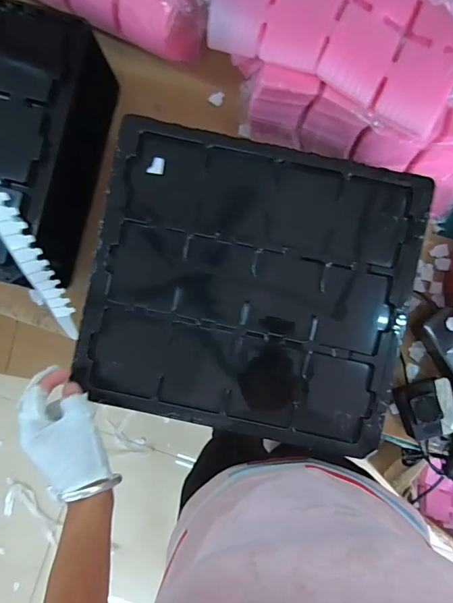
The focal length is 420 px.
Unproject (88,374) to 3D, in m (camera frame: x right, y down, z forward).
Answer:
(-0.160, 0.090, 0.505)

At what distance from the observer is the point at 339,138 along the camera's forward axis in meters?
0.58

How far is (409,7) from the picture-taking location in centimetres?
52.9

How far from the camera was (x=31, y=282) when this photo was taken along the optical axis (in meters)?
0.56

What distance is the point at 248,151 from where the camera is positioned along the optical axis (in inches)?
19.91

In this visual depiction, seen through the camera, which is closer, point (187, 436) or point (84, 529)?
point (84, 529)

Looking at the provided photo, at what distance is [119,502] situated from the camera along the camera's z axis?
4.368 feet

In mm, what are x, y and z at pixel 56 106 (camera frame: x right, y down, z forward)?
(-210, -240, 578)

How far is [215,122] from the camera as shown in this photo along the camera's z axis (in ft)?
2.24

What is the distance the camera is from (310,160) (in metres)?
0.50

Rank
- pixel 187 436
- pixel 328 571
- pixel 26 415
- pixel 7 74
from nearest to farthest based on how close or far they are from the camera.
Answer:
pixel 328 571
pixel 26 415
pixel 7 74
pixel 187 436

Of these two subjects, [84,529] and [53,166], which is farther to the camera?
[53,166]

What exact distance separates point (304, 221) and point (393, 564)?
38.0 cm

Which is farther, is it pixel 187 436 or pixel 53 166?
pixel 187 436

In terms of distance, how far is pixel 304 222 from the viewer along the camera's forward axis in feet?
1.69

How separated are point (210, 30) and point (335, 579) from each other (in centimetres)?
60.5

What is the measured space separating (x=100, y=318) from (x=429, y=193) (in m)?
0.41

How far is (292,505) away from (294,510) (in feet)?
0.04

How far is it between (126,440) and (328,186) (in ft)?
3.70

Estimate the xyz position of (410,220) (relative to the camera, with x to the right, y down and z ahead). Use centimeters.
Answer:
(21.7, -9.1, 48.7)

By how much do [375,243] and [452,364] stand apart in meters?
0.23

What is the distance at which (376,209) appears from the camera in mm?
496

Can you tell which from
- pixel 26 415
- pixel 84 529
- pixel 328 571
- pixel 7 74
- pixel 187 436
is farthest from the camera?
pixel 187 436
